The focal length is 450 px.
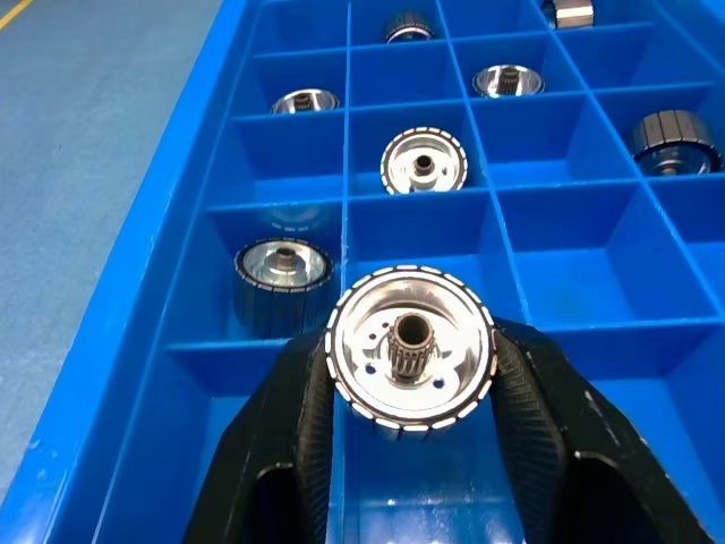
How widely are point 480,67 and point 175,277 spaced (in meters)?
0.181

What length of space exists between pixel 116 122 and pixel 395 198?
0.273 m

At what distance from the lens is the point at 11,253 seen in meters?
0.254

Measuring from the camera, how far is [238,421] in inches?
2.75

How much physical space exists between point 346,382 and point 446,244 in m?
0.102

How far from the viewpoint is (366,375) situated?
0.310 feet

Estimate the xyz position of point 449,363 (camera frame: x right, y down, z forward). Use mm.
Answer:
(18, 19, 96)

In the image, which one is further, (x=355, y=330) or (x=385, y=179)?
(x=385, y=179)

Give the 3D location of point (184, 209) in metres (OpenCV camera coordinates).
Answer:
(-0.057, -0.021, 0.139)

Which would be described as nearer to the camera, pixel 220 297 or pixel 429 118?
pixel 220 297

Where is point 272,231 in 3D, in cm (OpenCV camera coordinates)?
(-3.5, -1.6, 16.5)

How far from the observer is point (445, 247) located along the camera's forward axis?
18.0 centimetres

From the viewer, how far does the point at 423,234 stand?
174mm

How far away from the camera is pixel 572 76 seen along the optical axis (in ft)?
0.647

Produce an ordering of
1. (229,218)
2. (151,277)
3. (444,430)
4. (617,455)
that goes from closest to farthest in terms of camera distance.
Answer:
(617,455)
(444,430)
(151,277)
(229,218)

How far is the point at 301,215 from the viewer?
0.163 m

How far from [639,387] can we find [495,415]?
82 millimetres

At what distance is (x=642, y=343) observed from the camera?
12.9 centimetres

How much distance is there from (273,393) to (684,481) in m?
0.126

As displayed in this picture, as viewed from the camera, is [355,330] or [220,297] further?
[220,297]

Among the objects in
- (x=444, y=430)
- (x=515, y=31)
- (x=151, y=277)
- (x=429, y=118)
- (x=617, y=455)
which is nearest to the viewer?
(x=617, y=455)

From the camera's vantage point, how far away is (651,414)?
0.459ft

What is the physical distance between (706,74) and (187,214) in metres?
0.218
